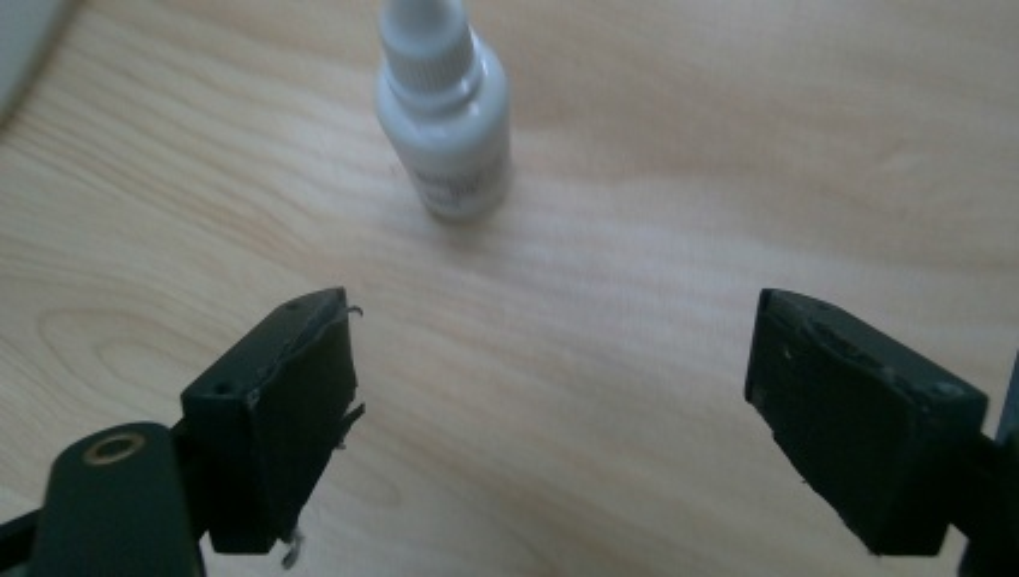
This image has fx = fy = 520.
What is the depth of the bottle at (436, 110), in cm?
11.6
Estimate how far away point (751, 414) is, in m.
0.151
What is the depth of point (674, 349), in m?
0.154
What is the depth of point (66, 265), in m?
0.163
